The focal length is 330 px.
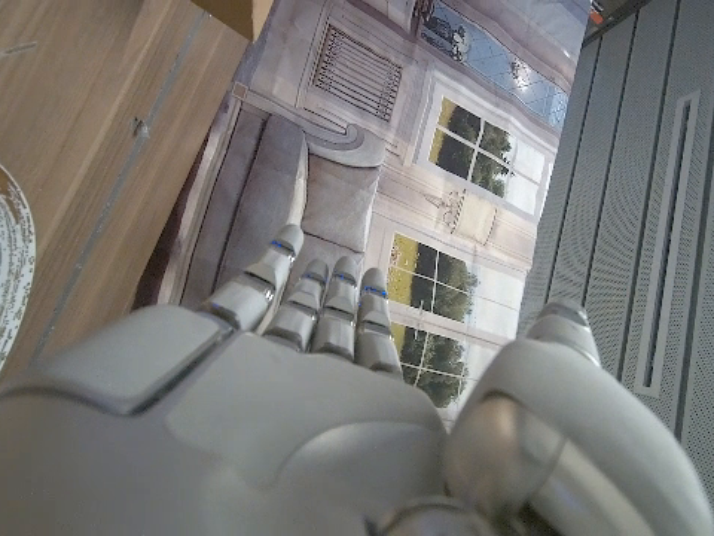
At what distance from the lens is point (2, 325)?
260mm

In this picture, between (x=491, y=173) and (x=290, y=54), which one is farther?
(x=491, y=173)

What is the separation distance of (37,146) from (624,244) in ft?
5.509

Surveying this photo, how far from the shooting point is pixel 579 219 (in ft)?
4.951

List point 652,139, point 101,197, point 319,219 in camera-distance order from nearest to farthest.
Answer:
point 101,197 → point 319,219 → point 652,139

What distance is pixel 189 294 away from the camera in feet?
2.074

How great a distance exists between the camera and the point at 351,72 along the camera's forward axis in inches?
29.47

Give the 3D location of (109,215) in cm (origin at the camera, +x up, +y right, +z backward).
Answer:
(5.2, -26.3, -38.8)

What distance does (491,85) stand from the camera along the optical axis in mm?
863

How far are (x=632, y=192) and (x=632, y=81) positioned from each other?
57.9 centimetres

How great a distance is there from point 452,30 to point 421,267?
0.561 metres

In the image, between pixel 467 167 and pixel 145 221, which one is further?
pixel 467 167

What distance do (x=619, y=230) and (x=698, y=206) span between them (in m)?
0.262

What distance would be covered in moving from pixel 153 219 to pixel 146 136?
0.184 metres

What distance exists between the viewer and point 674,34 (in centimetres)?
136.9

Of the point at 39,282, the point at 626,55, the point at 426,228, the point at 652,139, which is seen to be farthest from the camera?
the point at 626,55

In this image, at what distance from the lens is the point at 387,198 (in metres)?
0.774

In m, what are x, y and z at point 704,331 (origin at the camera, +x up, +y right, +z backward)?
(-0.190, 1.128, -0.957)

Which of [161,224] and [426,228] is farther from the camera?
[426,228]

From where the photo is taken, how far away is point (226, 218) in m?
0.649

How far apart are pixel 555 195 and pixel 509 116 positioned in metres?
1.044

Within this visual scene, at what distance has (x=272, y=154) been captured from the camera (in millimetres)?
691

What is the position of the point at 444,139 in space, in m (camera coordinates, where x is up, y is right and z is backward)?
(0.294, 0.219, -0.812)
